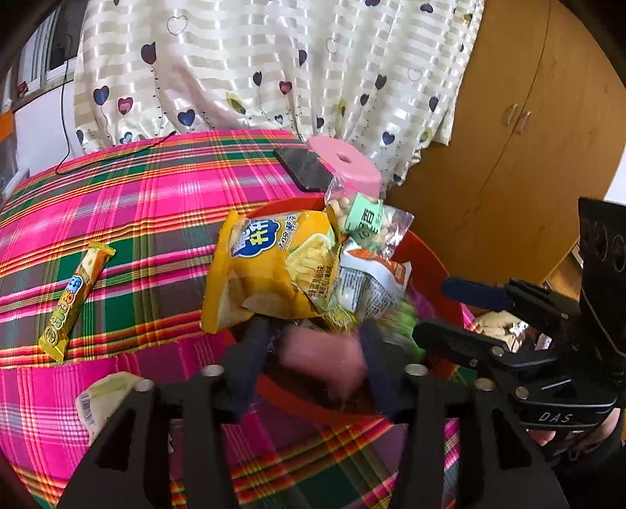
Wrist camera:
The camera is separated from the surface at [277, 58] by 473 mm.
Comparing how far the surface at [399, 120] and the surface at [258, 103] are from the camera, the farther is the surface at [399, 120].
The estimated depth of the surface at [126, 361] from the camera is 137 mm.
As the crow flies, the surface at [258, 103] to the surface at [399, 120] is 489 mm.
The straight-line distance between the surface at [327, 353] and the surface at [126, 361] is 162 mm.
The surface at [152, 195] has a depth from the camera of 275 mm.
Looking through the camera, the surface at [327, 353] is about 104 mm away.
